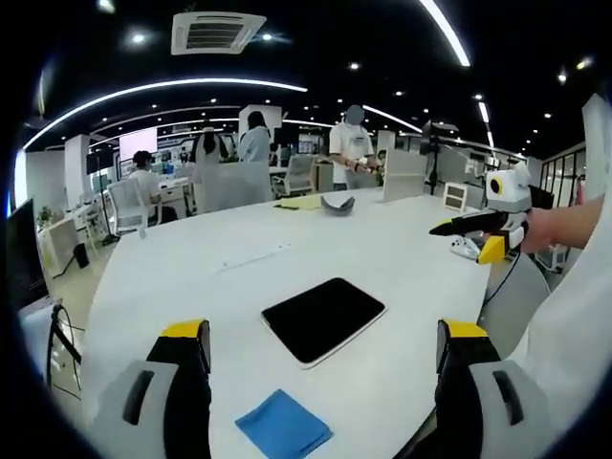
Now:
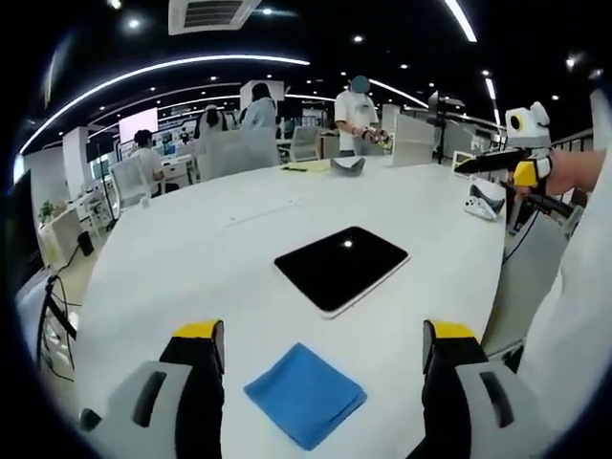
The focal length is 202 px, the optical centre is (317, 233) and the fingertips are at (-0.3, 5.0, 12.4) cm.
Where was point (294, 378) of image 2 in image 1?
[275, 416]
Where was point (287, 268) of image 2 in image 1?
[272, 320]
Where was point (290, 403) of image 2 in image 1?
[271, 435]
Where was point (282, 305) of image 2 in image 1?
[267, 355]
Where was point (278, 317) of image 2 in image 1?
[263, 366]
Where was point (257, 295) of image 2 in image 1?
[246, 343]
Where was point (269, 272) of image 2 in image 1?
[256, 322]
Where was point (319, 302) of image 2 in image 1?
[299, 354]
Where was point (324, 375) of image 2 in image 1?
[299, 415]
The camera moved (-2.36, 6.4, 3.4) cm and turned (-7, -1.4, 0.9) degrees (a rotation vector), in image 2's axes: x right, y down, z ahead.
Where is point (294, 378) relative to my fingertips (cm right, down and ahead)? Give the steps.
Match in image 1: (275, 416)
Lens distortion: too large to triangulate
Depth: about 17.5 cm
Right of the camera: about -2.5 cm
Down from the camera: about 15.5 cm
From the fingertips = (right, down, depth) - fingertips = (-2.5, 15.5, 17.5) - (-0.3, 5.0, 12.4) = (-2.2, 10.5, 5.1) cm
If I closed now, would that point be between the fingertips? no
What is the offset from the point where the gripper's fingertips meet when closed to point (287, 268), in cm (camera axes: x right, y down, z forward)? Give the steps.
Match in image 1: (272, 320)
Lens distortion: too large to triangulate
Depth: about 35.1 cm
Right of the camera = (x - centre x) * depth / focal length = (287 - 317) * 35.1 / 202 = -5.2 cm
Down from the camera = (y - centre y) * depth / focal length = (268 - 233) * 35.1 / 202 = 6.1 cm
From the fingertips = (right, down, depth) - fingertips = (-5.2, 6.1, 35.1) - (-0.3, 5.0, 12.4) = (-4.9, 1.1, 22.7) cm
If I closed now, would that point be between the fingertips? no
